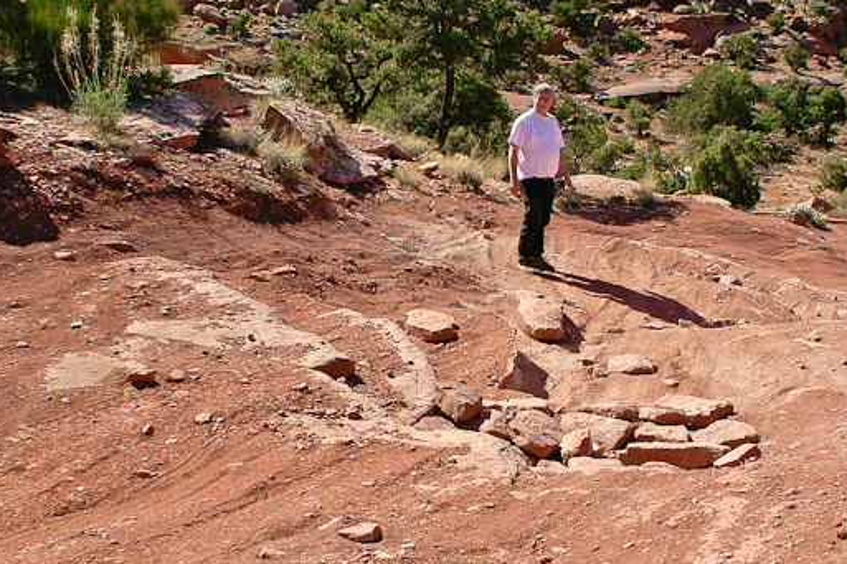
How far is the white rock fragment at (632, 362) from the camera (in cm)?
554.7
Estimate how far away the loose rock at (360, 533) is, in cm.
320.1
